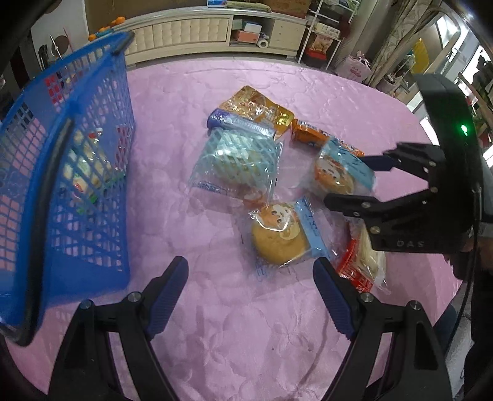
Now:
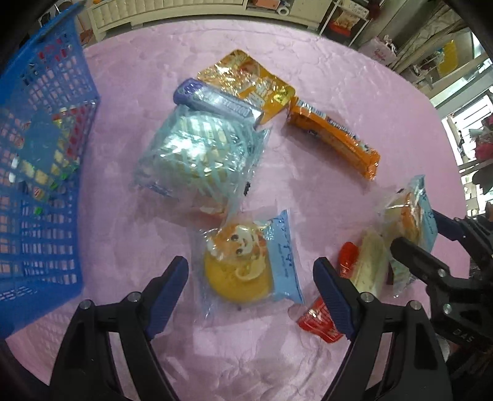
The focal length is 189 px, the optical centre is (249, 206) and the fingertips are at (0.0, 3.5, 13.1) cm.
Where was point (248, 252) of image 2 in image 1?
[285, 221]
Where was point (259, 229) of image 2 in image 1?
[290, 205]
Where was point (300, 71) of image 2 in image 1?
[294, 99]
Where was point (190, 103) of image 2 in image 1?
[222, 126]
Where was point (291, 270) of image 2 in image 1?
[317, 232]
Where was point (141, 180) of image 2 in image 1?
[194, 181]
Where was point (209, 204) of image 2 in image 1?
[251, 192]
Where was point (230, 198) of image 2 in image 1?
[267, 187]
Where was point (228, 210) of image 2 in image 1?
[265, 196]
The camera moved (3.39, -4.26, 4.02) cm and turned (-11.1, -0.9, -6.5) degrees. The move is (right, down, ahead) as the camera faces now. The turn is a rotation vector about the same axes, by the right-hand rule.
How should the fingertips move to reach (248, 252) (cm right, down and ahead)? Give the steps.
Match in image 1: (285, 221)
Lens distortion: small
With the camera's turn undone = (285, 221) rotated by (11.1, 0.9, 6.5) degrees = (288, 189)
Shift in y = 189 - 252 = -63 px
Pixels from centre = 189 - 206 = -17 px
Depth = (focal length · move down - pixels from centre · move ahead) / shift = (189 · (-4.26) - (-17) · 4.02) / (-63) = (-805.14 - (-68.34)) / (-63) = -736.8 / (-63) = 11.7 cm
Right of the camera = (x - centre x) · depth / focal length = (248 - 249) · 11.7 / 189 = -0.1 cm
Down from the camera = (y - centre y) · depth / focal length = (252 - 206) · 11.7 / 189 = 2.8 cm
Offset = (right, down, depth) - fingertips = (-0.1, 2.8, 11.7) - (0.0, 3.5, 13.1) = (-0.1, -0.7, -1.4) cm
Between the fingers? yes
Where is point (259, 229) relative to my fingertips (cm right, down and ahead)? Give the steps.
Match in image 1: (290, 205)
Lens distortion: small
With the camera's turn undone = (290, 205) rotated by (11.1, 0.9, 6.5) degrees = (296, 173)
Shift in y = 173 - 229 = -56 px
Pixels from centre = 173 - 206 = -33 px
Depth = (focal length · move down - pixels from centre · move ahead) / shift = (189 · (-4.26) - (-33) · 4.02) / (-56) = (-805.14 - (-132.66)) / (-56) = -672.48 / (-56) = 12.0 cm
Right of the camera = (x - centre x) · depth / focal length = (259 - 249) · 12.0 / 189 = 0.6 cm
Down from the camera = (y - centre y) · depth / focal length = (229 - 206) · 12.0 / 189 = 1.5 cm
Offset = (right, down, depth) - fingertips = (0.6, 1.5, 12.0) - (0.0, 3.5, 13.1) = (0.6, -2.0, -1.1) cm
Between the fingers? no
